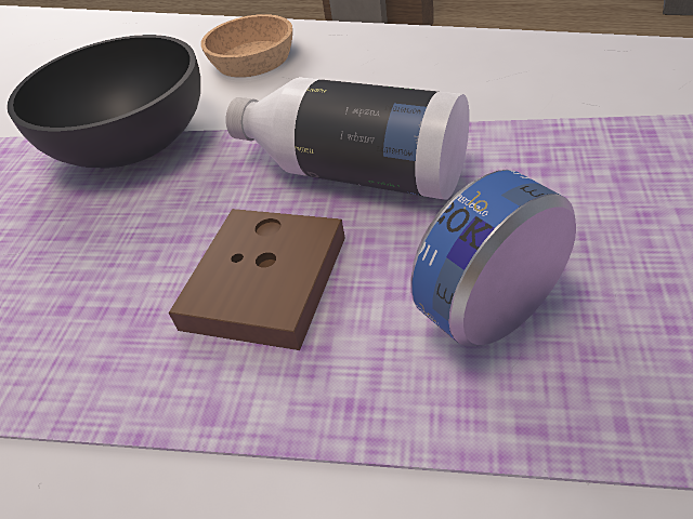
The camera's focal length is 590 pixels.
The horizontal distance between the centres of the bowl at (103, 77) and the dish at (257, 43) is 158 mm.
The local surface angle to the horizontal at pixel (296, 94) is 16°.
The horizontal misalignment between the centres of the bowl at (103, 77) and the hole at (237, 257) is 201 mm.
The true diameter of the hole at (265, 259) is 13 mm.
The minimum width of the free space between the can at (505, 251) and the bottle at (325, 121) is 57 mm.
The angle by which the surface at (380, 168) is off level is 88°.
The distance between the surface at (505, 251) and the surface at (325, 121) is 166 mm.
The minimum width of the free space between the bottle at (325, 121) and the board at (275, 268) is 34 mm.
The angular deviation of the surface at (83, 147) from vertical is 10°.
